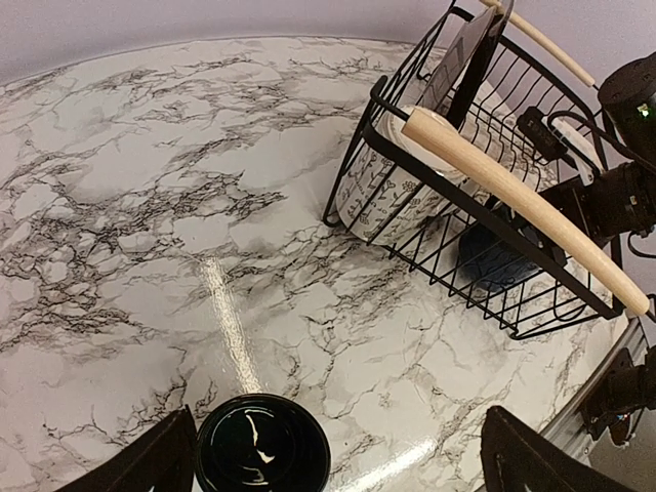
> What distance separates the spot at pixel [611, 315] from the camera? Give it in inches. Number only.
10.2
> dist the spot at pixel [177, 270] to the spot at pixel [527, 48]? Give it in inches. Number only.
30.9
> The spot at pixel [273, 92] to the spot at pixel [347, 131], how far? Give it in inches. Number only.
4.7
